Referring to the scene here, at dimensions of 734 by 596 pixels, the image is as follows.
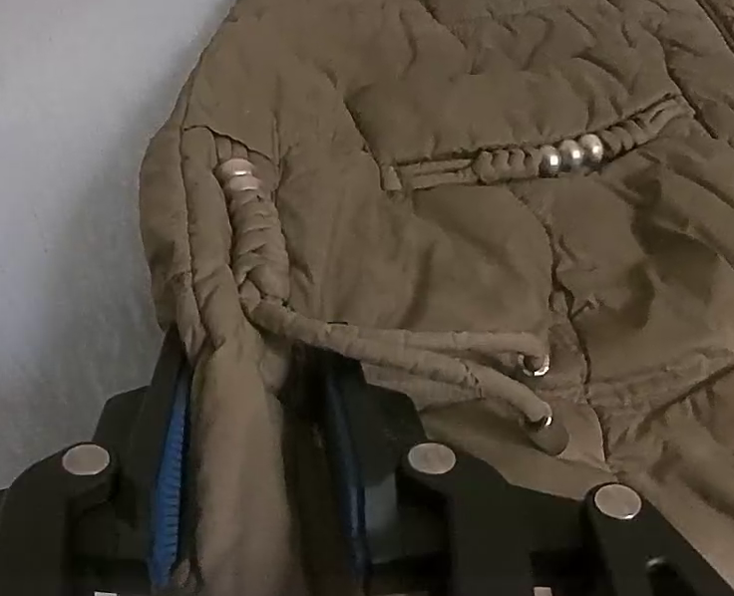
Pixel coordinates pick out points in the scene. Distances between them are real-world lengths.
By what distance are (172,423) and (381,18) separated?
9.19 inches

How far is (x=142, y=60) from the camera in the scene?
0.323 meters

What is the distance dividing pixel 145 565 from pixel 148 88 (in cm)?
29.5

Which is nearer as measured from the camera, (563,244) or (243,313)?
(243,313)

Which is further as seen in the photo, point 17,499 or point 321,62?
point 321,62

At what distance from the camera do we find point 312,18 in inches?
10.29

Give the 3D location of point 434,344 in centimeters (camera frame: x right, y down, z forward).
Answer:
(1.7, 1.2, 15.3)

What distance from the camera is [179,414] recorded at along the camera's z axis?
9.3 cm

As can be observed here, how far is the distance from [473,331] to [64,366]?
144 mm

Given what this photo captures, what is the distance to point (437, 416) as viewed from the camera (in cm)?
14.7

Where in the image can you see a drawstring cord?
[424, 345]

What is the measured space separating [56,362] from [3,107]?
198mm

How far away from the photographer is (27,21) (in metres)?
0.377

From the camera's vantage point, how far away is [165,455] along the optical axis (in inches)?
3.20

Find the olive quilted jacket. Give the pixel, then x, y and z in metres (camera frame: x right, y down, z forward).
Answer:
(613,215), at (0.083, -0.024, 0.194)

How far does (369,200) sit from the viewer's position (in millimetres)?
195

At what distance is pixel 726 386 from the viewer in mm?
147

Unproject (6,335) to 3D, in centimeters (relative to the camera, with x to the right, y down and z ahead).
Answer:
(-13.9, 2.0, 21.2)
